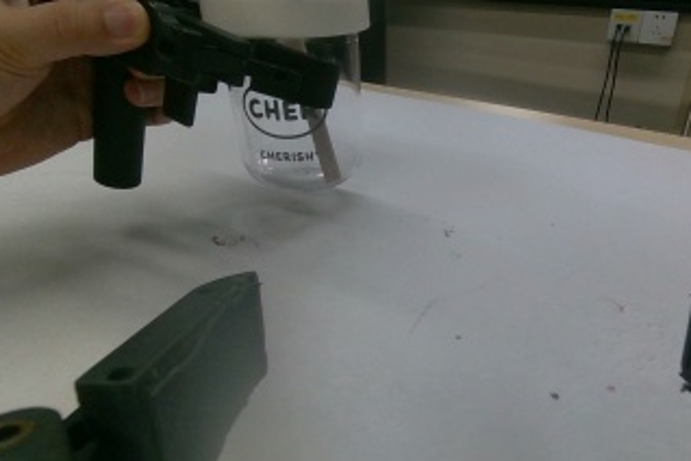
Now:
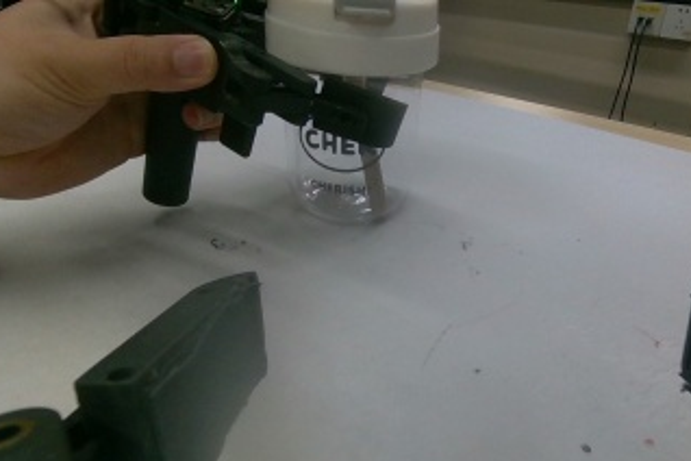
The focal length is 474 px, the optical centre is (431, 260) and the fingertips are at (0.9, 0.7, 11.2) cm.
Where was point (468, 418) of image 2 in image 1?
[455, 390]
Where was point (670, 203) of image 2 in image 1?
[643, 191]
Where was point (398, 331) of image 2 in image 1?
[384, 310]
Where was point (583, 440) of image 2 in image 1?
[570, 415]
